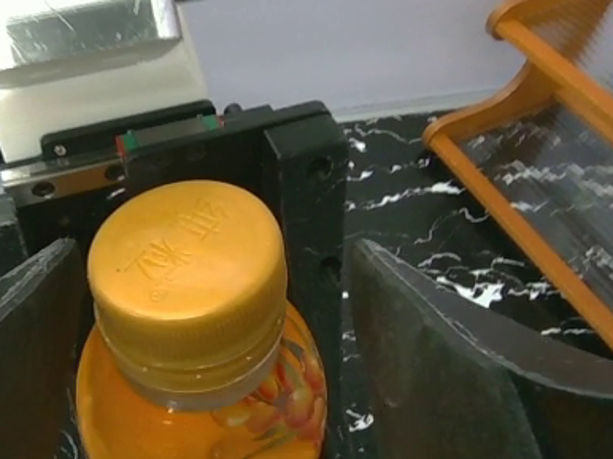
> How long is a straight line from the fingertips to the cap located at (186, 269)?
0.03 meters
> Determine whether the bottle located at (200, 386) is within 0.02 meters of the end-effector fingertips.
nope
